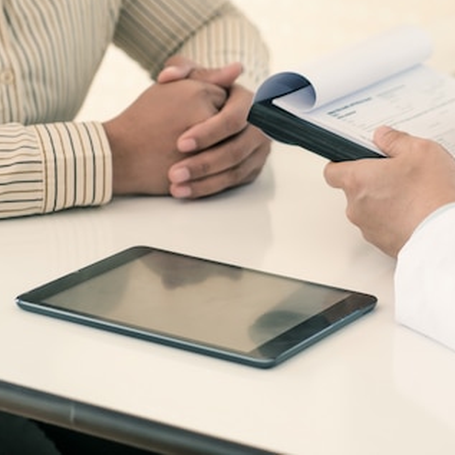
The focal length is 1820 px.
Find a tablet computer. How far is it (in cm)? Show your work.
Position in the image: (200, 305)
Endpoints: (19, 296), (369, 310)
Size in pixels = √((369 − 19)² + (310 − 296)²) = 350 px
Real size ≈ 19.0 cm
Depth = focal length × real size / size in pixels = 1820 × 19.0 / 350 = 98.8 cm
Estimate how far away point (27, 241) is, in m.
1.095
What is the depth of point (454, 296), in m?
0.940
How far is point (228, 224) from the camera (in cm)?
112.8
